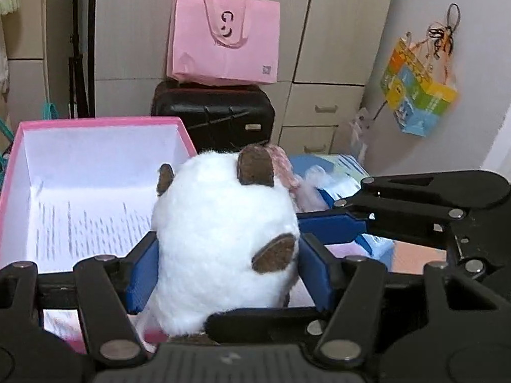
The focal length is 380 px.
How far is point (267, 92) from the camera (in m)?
1.344
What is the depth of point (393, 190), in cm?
18.6
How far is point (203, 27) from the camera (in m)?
1.039
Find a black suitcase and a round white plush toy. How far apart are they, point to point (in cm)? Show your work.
Black suitcase: pixel (222, 118), depth ≈ 107.5 cm
Round white plush toy: pixel (224, 225), depth ≈ 12.8 cm
Offset in the image plane ≈ 12.5 cm
Depth offset = 107.5 − 12.8 = 94.7 cm
Total distance = √(offset in the image plane² + depth offset²) = √(12.5² + 94.7²) = 95.5 cm
